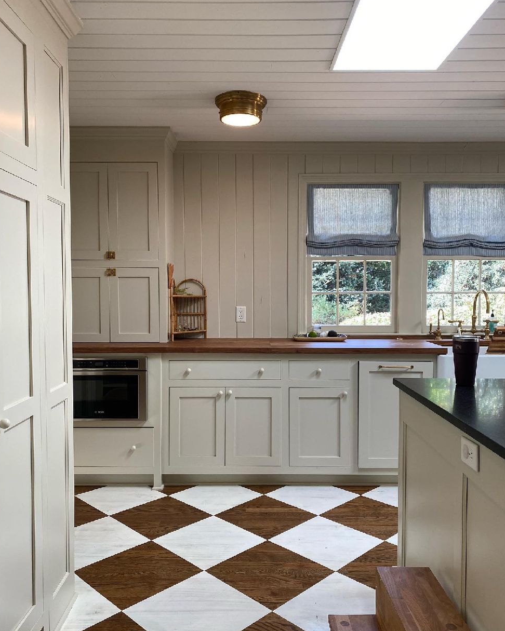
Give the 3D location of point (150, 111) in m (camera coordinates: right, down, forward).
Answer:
(-0.63, -1.27, 3.24)

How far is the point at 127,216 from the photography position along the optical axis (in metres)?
3.65

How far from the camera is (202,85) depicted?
281 centimetres

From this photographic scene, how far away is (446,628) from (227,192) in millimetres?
3285

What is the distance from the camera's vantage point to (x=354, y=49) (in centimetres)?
238

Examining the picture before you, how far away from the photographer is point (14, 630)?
1618 mm

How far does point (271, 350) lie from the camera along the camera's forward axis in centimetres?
342

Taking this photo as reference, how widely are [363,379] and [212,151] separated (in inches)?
80.8

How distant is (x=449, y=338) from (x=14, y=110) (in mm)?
3361

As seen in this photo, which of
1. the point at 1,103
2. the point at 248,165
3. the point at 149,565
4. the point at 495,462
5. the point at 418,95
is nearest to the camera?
the point at 495,462

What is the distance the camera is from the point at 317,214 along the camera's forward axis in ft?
13.3

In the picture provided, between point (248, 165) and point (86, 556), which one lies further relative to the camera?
point (248, 165)

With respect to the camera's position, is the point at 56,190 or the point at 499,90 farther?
the point at 499,90

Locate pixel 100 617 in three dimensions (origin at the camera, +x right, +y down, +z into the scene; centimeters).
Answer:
(-60, 120, 206)

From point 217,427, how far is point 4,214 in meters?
2.23

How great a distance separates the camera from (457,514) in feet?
5.08

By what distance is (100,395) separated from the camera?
340 cm

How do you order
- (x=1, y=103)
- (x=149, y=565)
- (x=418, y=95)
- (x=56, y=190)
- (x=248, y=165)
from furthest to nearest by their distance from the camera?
(x=248, y=165) → (x=418, y=95) → (x=149, y=565) → (x=56, y=190) → (x=1, y=103)

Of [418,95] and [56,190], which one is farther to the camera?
[418,95]

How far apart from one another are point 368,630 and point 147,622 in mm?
892

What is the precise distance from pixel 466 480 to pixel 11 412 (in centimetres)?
137

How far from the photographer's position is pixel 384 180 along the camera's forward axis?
401 cm

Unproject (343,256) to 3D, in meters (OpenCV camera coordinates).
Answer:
(0.72, -0.47, 4.12)
